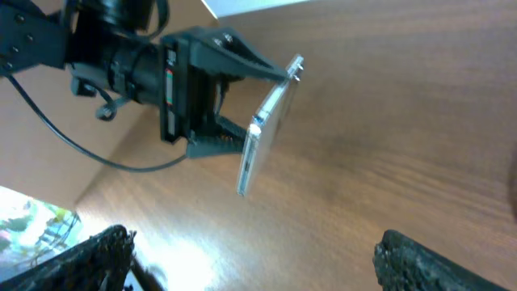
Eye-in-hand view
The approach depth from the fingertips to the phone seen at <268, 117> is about 96 millimeters.
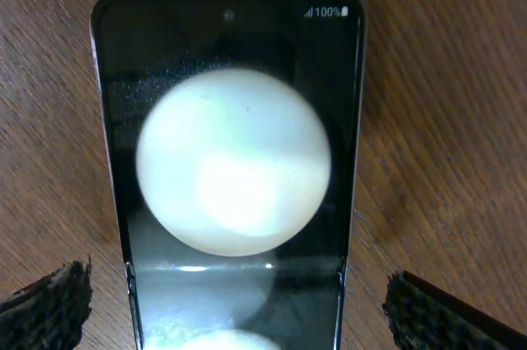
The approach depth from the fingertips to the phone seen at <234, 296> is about 10 millimeters.
